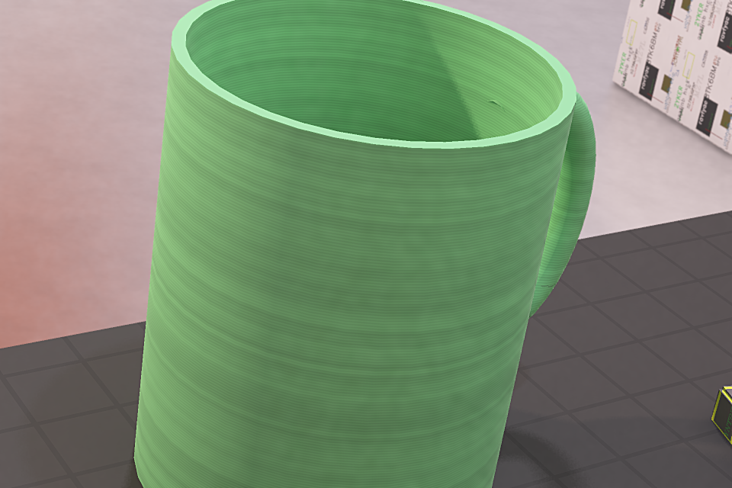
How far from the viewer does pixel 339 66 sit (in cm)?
40.2

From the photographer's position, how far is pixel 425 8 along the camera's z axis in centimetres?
39.3

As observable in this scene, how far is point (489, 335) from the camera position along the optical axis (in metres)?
0.354

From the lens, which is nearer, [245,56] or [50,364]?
[245,56]

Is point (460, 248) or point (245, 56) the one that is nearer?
point (460, 248)

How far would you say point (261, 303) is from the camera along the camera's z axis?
0.339m

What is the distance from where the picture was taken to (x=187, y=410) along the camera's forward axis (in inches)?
14.28

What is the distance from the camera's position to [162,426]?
373mm

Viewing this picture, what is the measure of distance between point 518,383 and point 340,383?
119mm

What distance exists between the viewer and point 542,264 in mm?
429

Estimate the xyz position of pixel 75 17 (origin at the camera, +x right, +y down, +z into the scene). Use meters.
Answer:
(-0.513, -0.400, 2.895)

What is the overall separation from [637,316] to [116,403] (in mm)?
167

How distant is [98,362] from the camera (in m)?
0.432

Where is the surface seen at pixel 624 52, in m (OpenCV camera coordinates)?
(0.465, -0.345, 2.948)

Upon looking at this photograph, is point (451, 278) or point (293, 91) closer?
point (451, 278)

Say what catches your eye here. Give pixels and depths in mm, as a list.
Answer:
- mug (351, 242): 328 mm

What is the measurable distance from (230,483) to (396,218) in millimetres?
77

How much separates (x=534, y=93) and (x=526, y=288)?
0.048 m
